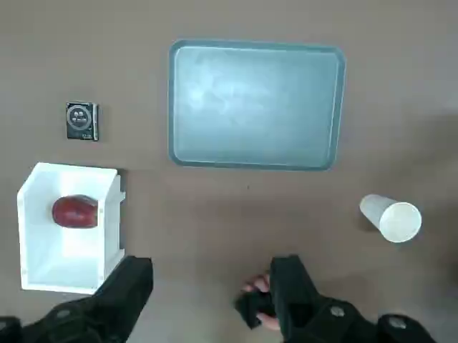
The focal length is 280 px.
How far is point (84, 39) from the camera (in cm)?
53.7
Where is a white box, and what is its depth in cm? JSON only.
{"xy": [62, 260], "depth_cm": 60.1}
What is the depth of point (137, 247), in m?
0.620
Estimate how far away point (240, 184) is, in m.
0.596
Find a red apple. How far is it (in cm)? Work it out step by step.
Location: (74, 211)
Edge pixels: (74, 227), (75, 195)
Span in the image = √((75 - 74)² + (227 - 195)²) = 32 px
Real span ≈ 6.4 cm
Distance from the camera = focal length × real span / span in the image = 280 × 6.4 / 32 = 56.0 cm
